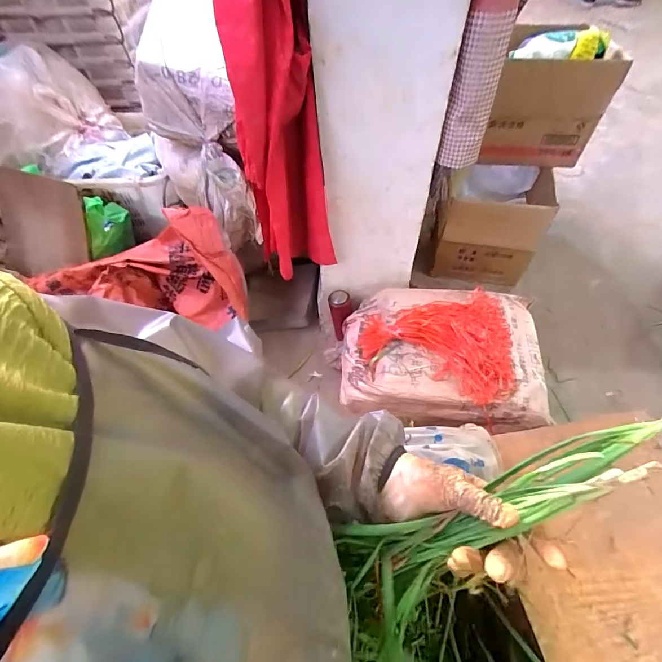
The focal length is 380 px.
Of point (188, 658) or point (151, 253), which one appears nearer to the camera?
point (188, 658)

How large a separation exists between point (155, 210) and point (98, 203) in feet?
0.71

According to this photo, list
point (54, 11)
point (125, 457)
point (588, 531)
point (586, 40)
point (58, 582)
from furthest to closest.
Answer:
point (54, 11)
point (586, 40)
point (588, 531)
point (125, 457)
point (58, 582)

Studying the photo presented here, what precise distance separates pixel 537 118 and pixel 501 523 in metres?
1.25

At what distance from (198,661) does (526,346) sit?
38.35 inches

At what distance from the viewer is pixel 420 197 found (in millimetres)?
898

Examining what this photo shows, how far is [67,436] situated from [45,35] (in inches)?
67.97

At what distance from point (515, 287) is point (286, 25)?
1.13 m

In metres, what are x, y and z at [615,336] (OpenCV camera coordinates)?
(0.934, 0.019, 1.262)

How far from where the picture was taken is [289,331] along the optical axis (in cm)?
132.1

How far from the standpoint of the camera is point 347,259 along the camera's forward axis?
105.7cm

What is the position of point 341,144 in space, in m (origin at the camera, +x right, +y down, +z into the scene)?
(0.023, -0.407, 0.838)

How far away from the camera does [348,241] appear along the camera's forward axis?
3.292ft

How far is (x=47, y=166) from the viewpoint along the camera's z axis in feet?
3.83

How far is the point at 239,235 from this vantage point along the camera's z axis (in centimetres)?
108.7

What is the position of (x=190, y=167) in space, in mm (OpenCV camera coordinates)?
(-365, -425, 1000)

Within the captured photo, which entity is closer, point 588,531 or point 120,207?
point 588,531

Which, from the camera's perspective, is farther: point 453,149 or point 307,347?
point 307,347

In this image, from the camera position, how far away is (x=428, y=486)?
33.1 centimetres

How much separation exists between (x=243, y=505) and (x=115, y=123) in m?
1.54

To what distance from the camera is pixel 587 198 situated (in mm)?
1738

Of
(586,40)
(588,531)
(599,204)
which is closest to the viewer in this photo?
(588,531)

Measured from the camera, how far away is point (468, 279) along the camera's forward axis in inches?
55.62
